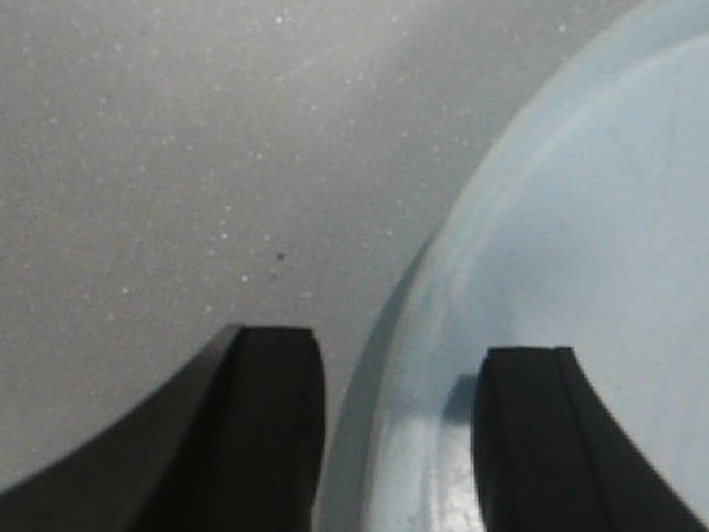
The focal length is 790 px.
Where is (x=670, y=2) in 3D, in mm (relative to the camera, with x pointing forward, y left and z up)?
(130, -54, 45)

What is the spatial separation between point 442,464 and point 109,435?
0.199 feet

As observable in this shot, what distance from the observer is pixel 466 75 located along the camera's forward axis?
0.13 meters

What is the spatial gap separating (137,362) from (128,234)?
0.063 ft

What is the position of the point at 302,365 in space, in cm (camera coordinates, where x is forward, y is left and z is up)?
(10.6, 0.7, -1.3)

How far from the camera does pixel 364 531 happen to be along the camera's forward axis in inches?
5.11

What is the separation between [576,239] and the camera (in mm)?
132

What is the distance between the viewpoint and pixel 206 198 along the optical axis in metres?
0.12

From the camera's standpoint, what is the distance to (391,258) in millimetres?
127

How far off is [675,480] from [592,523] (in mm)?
70

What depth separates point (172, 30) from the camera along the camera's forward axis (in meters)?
0.12

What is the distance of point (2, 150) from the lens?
11.6 centimetres

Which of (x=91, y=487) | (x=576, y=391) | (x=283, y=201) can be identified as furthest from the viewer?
(x=283, y=201)

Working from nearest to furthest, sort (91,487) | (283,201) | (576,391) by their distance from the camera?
1. (91,487)
2. (576,391)
3. (283,201)

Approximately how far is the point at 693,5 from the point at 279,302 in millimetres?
86

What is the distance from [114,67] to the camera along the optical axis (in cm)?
11.8

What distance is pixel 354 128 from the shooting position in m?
0.12

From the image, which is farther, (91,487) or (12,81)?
(12,81)

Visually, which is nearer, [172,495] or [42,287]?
[172,495]

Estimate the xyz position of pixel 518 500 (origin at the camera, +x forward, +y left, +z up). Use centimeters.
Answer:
(8.3, -1.7, -2.4)

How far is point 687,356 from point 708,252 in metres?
0.02

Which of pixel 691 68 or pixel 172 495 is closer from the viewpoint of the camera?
pixel 172 495

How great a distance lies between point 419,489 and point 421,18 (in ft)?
0.25
